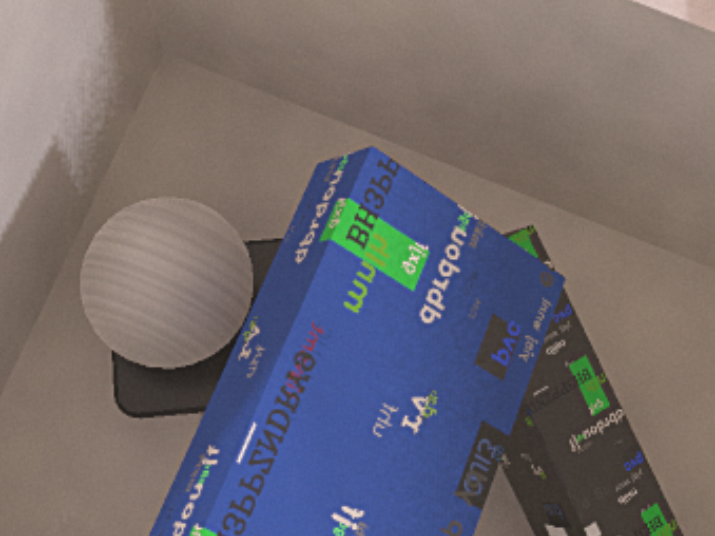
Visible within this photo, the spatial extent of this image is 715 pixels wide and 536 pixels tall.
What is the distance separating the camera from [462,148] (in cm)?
57.7

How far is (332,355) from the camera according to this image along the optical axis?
0.419 meters

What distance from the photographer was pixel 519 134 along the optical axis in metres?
0.533

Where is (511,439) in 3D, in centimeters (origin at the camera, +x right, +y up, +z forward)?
(6.1, -6.8, 52.2)

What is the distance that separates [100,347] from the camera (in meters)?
0.584

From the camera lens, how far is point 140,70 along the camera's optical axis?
58.9 centimetres

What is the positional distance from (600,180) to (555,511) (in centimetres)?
13.7

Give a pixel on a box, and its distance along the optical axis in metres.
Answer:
[610,526], 0.506 metres

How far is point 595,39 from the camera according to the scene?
425 mm

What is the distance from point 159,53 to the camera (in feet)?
1.993

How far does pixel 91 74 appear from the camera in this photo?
525mm

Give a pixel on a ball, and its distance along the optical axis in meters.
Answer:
[167,281], 0.513 meters

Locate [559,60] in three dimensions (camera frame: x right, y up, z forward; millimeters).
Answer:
(69, 71, 451)
